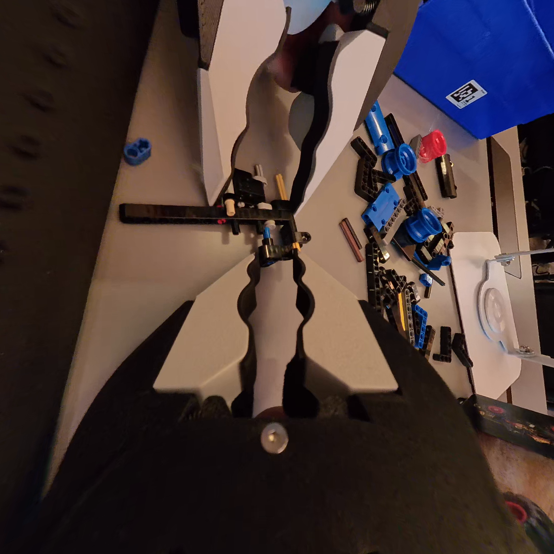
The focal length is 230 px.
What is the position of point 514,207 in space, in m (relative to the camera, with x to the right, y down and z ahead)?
(0.464, -0.135, 0.453)

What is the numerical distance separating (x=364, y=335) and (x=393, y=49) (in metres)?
0.143

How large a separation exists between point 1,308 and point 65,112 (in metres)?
0.083

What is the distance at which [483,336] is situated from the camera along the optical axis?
12.32 inches

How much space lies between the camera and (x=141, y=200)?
0.128 metres

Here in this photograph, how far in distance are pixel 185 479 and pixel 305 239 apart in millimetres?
140

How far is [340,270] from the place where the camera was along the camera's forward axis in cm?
19.9

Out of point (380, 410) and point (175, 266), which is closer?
point (380, 410)

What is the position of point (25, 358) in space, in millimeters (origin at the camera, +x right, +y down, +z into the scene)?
(-93, 30, 86)

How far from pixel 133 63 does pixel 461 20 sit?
11.59 inches

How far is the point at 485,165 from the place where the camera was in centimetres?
39.7

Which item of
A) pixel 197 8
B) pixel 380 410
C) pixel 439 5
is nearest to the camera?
pixel 380 410

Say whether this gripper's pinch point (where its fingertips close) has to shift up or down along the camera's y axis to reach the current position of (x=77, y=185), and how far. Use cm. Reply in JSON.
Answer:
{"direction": "up", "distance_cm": 2.5}

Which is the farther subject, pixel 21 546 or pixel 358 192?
pixel 358 192

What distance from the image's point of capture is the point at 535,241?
2.246 m

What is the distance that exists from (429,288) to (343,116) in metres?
0.212

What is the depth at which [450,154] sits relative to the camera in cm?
33.3

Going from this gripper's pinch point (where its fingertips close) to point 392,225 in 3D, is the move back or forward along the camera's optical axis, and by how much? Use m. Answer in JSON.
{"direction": "forward", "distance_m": 0.079}

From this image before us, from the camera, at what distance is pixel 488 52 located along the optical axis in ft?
0.808

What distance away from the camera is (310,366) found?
7.1 centimetres

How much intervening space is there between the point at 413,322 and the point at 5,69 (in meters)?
0.309

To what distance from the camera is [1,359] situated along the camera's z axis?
3.22 inches

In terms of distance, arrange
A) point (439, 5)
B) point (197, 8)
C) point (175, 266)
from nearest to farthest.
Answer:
point (197, 8)
point (175, 266)
point (439, 5)

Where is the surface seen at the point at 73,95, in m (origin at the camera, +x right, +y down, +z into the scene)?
(-0.089, -0.079, 0.101)

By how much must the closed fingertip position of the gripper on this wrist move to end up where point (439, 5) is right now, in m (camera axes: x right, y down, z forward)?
(0.144, -0.225, 0.053)

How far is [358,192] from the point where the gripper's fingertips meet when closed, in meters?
0.119

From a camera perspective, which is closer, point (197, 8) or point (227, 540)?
point (227, 540)
